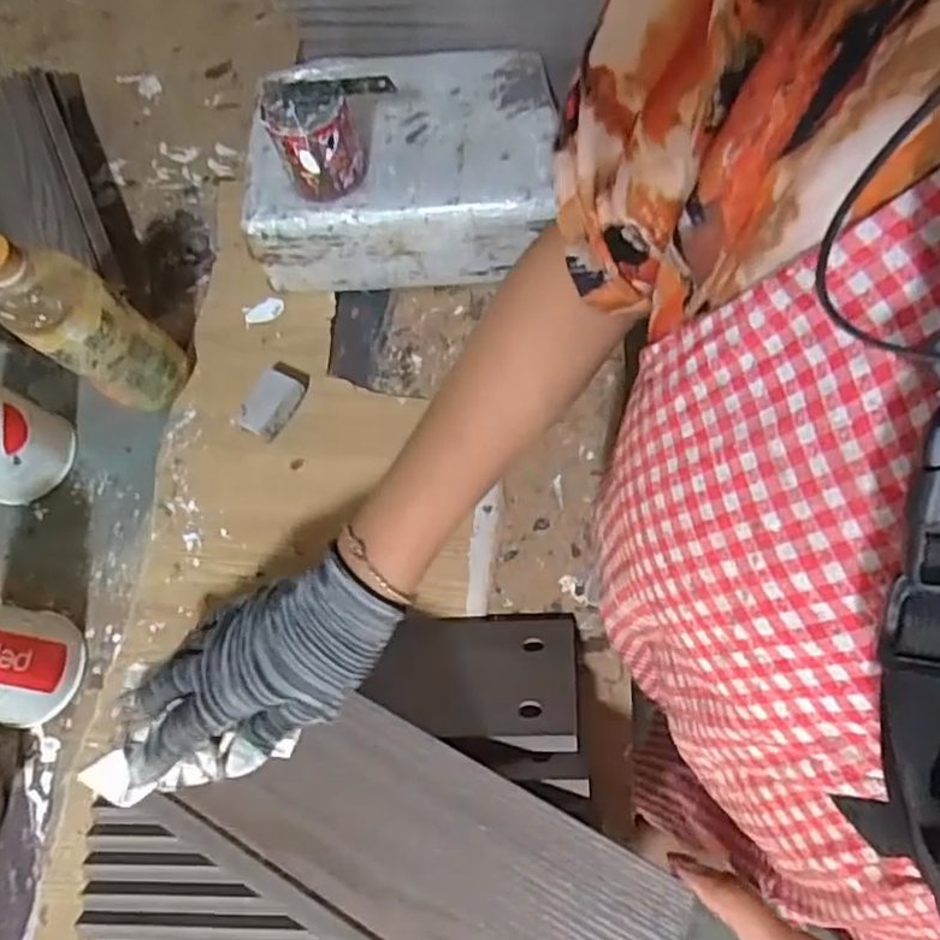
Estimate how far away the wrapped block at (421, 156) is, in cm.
67.5
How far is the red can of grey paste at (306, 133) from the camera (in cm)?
57.8
